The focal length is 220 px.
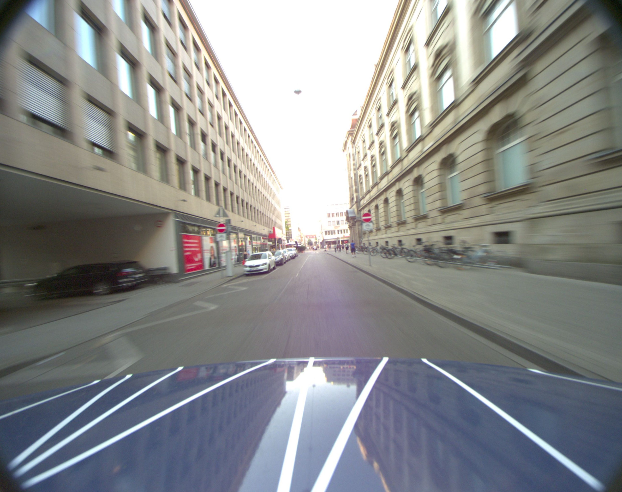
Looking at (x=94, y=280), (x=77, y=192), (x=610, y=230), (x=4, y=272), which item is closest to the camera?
(x=610, y=230)

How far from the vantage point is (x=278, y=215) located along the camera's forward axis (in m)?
51.6

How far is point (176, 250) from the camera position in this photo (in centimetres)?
1240

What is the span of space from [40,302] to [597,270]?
63.6 feet

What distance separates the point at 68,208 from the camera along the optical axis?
9.25 m

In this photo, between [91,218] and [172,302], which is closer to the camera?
[172,302]

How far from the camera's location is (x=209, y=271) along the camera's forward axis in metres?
16.0

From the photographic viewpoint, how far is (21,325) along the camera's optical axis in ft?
21.8

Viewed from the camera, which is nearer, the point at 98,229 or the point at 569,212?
the point at 569,212

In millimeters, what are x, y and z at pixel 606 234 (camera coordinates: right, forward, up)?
(6580, 4891, 303)

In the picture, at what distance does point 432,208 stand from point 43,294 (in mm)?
20286

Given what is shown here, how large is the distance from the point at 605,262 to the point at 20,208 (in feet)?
61.3

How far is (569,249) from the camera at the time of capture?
221 inches

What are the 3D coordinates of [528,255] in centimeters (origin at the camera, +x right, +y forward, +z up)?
(661, 669, -22)

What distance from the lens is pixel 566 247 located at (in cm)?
568

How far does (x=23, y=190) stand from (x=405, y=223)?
19.6 metres

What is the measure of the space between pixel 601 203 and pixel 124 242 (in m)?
18.7

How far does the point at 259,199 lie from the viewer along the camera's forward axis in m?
33.1

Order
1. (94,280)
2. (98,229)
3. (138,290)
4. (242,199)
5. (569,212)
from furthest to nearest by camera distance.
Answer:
1. (242,199)
2. (98,229)
3. (138,290)
4. (94,280)
5. (569,212)

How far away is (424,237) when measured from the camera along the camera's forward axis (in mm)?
14275

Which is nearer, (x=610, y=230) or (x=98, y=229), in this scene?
(x=610, y=230)

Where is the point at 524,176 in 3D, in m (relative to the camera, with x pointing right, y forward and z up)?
(7.86, 8.10, 2.67)

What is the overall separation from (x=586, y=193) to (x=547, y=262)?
1.93 metres
